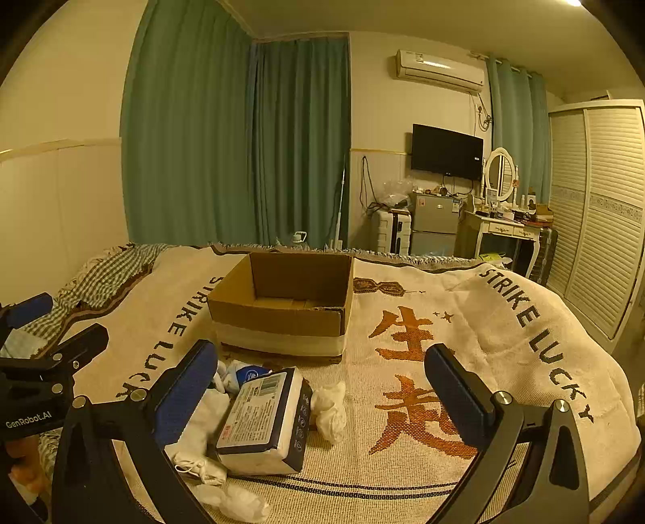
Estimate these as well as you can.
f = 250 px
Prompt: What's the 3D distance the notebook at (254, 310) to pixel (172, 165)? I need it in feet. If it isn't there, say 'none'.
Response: none

Prompt: Where in the image do you see a dressing table, and how far from the camera (in feet)? If it isn't there, say 'none'.
Response: (508, 230), 5.4 ft

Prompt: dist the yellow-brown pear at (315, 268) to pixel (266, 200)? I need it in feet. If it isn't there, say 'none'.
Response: none

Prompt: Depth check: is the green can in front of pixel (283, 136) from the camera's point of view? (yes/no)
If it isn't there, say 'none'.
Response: none

